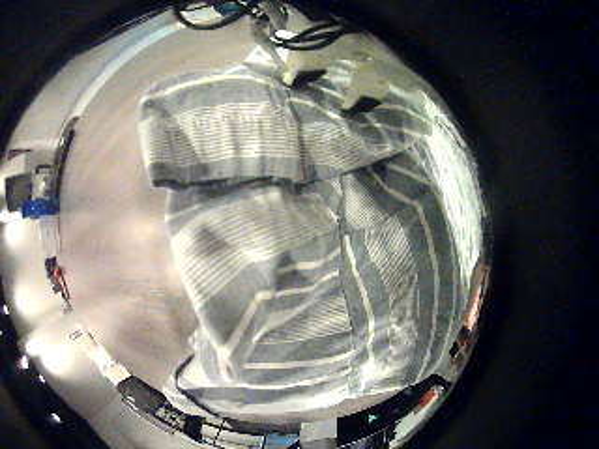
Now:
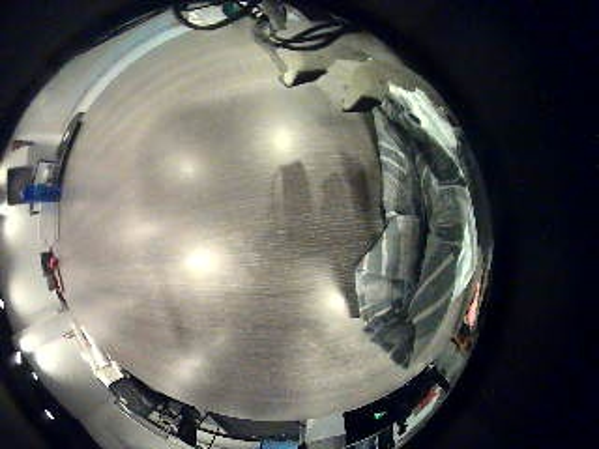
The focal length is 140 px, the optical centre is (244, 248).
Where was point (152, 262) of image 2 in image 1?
[146, 298]
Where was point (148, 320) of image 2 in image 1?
[149, 340]
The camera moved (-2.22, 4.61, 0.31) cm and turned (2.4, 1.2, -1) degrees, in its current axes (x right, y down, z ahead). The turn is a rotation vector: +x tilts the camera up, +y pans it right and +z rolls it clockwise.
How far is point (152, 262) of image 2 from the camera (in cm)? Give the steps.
Match in image 1: (146, 298)
Lens distortion: too large to triangulate
Depth ≈ 12.8 cm
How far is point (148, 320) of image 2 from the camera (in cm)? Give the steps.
Match in image 1: (149, 340)
Lens distortion: too large to triangulate
Depth ≈ 14.4 cm
